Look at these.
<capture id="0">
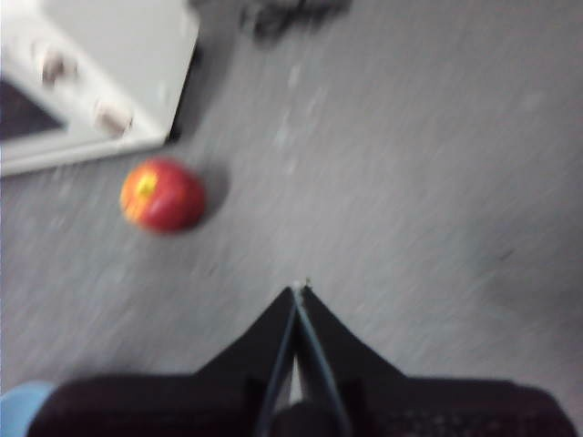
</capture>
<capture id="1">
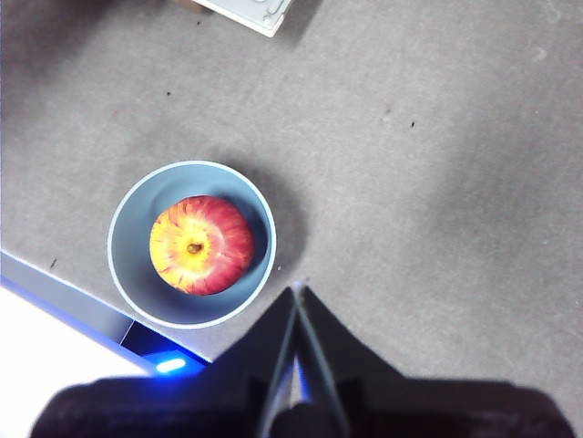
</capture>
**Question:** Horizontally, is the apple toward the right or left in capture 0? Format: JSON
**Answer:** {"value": "left"}

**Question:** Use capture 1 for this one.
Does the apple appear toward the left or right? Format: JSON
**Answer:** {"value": "left"}

